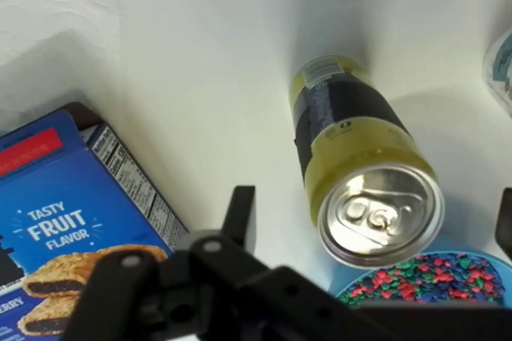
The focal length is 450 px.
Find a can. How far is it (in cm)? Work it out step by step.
Pixel: (370, 184)
Edge pixels: (304, 180), (413, 140)
Size in pixels = sqrt((413 - 304)^2 + (180 - 140)^2) = 116 px
True size ≈ 5.1 cm
Depth = focal length * true size / size in pixels = 450 * 5.1 / 116 = 19.8 cm
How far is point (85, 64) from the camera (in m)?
0.29
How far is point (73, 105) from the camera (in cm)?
29.5
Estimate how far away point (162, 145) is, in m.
0.32
